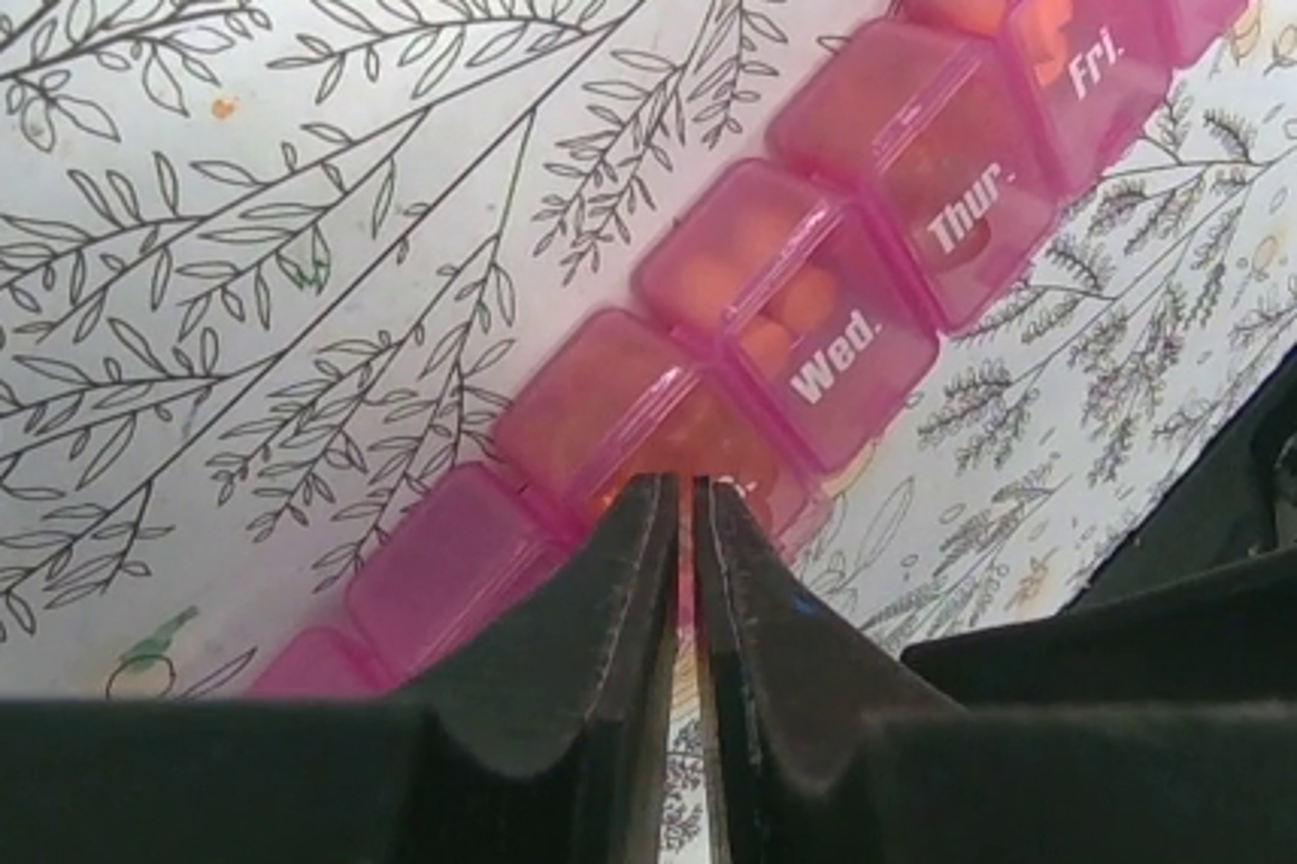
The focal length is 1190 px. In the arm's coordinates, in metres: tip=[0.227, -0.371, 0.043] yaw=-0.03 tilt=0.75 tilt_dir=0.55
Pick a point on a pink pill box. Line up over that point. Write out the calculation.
Pink pill box: at (771, 274)
Going straight down, the gripper lands at: (680, 503)
Error right in the picture: about 0.018 m
Error up in the picture: about 0.025 m
Picture right, in the arm's axes = (cos(yaw), sin(yaw)) = (cos(-0.03), sin(-0.03)) = (1.000, -0.030)
Picture up, in the arm's axes = (-sin(yaw), cos(yaw)) = (0.030, 1.000)
Move = error right * picture right + error up * picture up = 0.018 * (1.000, -0.030) + 0.025 * (0.030, 1.000) = (0.019, 0.024) m
Goal = tip + move = (0.227, -0.371) + (0.019, 0.024) = (0.246, -0.347) m
Length of the move = sqrt(0.019^2 + 0.024^2) = 0.031 m
Lined up before moving (within 0.02 m)? 0.031 >= 0.02, so no
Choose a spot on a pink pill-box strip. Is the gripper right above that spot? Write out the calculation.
Pink pill-box strip: at (934, 150)
Going straight down, the gripper lands at: (680, 503)
Error right in the picture: about 0.043 m
Error up in the picture: about 0.036 m
Picture right, in the arm's axes = (cos(yaw), sin(yaw)) = (cos(-0.03), sin(-0.03)) = (1.000, -0.030)
Picture up, in the arm's axes = (-sin(yaw), cos(yaw)) = (0.030, 1.000)
Move = error right * picture right + error up * picture up = 0.043 * (1.000, -0.030) + 0.036 * (0.030, 1.000) = (0.044, 0.035) m
Goal = tip + move = (0.227, -0.371) + (0.044, 0.035) = (0.271, -0.336) m
Length of the move = sqrt(0.044^2 + 0.035^2) = 0.056 m
Lined up (within 0.02 m)? 0.056 >= 0.02, so no
